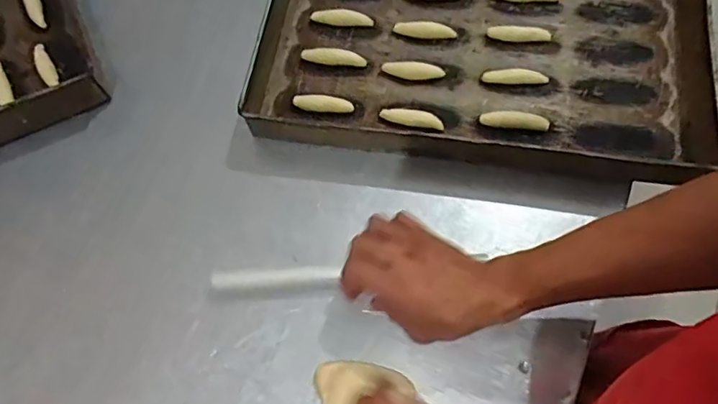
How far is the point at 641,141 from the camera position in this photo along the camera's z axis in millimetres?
619

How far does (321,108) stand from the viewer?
2.129 feet

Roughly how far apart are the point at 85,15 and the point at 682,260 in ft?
2.370

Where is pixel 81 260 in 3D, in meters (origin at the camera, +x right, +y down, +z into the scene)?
(-0.306, 0.065, 0.609)

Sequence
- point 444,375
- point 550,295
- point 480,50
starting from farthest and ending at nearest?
1. point 480,50
2. point 444,375
3. point 550,295

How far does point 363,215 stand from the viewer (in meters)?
0.591

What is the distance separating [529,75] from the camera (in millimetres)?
654

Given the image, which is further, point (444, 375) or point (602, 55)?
point (602, 55)

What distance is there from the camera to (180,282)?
0.592m

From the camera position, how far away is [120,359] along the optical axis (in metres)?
0.561

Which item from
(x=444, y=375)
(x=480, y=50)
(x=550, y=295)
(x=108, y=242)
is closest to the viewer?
(x=550, y=295)

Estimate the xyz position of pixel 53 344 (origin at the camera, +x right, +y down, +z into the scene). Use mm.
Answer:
(-317, 148, 572)

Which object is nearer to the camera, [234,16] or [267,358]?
[267,358]

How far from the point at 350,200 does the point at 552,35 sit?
32.8 cm

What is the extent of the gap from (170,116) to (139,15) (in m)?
0.155

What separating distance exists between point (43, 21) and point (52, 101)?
14.7 centimetres

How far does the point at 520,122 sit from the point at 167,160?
1.343ft

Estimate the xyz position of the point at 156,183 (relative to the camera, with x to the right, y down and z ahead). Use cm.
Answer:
(-23.4, -2.1, 63.6)

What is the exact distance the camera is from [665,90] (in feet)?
2.107

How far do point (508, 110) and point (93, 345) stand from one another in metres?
0.518

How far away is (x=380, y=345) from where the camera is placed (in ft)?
1.808

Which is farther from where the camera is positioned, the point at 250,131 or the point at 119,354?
the point at 250,131

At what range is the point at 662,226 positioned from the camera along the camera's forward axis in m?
0.396
